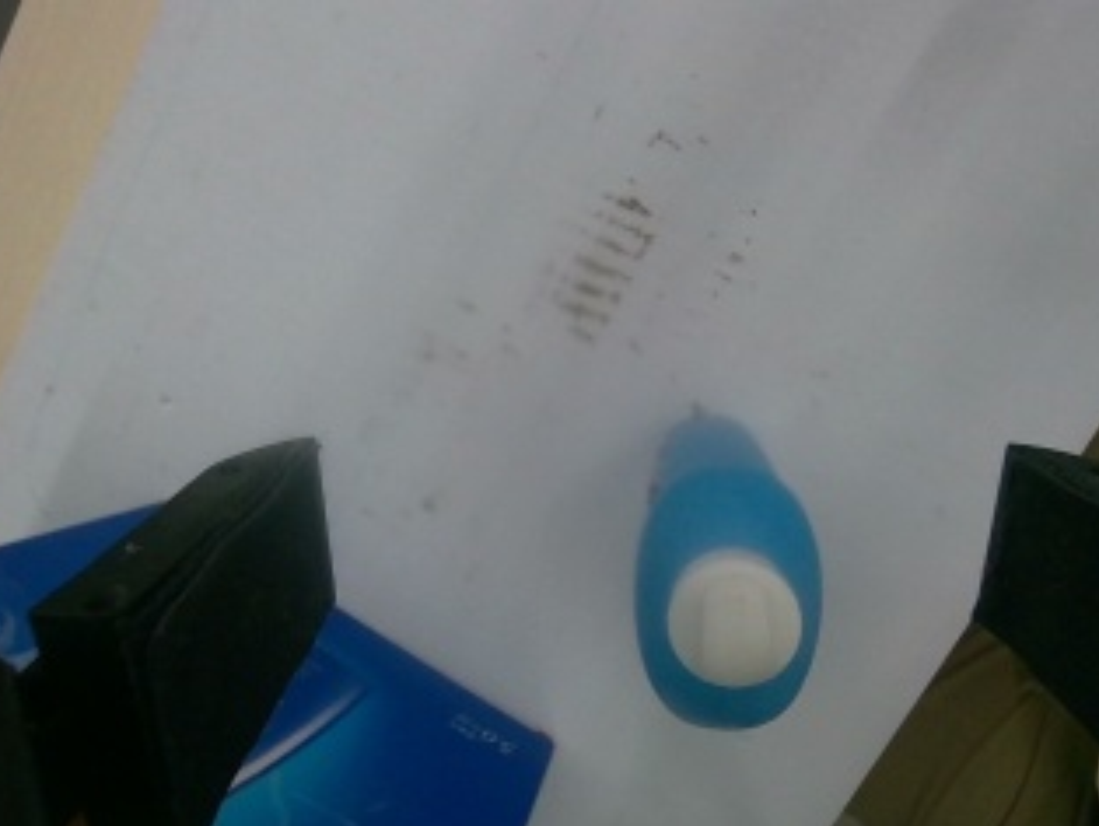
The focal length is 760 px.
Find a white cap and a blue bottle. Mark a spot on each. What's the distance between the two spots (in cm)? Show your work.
White cap: pixel (733, 603), depth ≈ 18.0 cm
Blue bottle: pixel (729, 554), depth ≈ 19.2 cm
Difference across the image ≈ 1.0 cm
Depth difference = 19.2 - 18.0 = 1.2 cm
Straight-line distance = √(difference across the image² + depth difference²) = √(1.0² + 1.2²) = 1.6 cm
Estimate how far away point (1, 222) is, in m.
0.42
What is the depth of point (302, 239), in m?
0.39
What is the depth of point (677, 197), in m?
0.36
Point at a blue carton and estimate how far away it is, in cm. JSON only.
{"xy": [390, 757], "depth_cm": 31.7}
